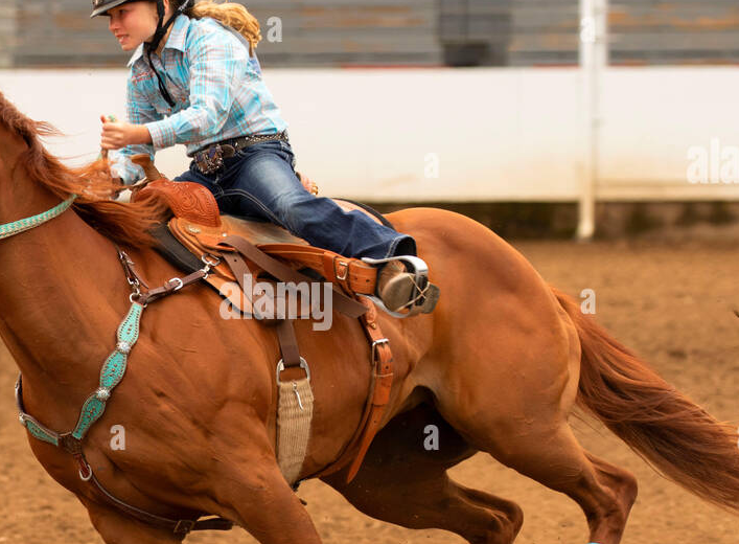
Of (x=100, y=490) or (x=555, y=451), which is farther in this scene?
(x=555, y=451)

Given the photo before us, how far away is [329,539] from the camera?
13938mm

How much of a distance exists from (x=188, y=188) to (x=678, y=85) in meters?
16.9

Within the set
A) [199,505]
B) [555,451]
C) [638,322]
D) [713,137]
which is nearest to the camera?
[199,505]

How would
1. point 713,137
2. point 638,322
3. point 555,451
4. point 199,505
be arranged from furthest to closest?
point 713,137 > point 638,322 > point 555,451 > point 199,505

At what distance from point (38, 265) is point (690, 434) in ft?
11.0

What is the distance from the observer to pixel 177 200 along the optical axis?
9.21 m

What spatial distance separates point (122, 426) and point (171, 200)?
994mm

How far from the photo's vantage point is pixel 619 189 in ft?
84.5

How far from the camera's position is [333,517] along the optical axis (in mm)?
14620

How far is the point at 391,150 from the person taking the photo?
2639 cm

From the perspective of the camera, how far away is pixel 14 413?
17.0 m

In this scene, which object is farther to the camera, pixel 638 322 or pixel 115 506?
pixel 638 322

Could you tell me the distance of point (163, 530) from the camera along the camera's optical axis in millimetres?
9020

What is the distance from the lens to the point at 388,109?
1043 inches

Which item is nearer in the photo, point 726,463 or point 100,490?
point 100,490

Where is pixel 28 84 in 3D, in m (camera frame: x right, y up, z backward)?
(-2.83, 1.56, -27.18)

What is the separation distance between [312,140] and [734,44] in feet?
11.5

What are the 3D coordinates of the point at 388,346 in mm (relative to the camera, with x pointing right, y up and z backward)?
(54, -216, -9464)

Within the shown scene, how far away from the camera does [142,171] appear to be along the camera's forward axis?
9.53 m

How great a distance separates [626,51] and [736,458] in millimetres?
16139

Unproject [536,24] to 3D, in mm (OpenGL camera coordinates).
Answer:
(1407, 2081, -27719)

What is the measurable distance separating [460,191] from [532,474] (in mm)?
15702
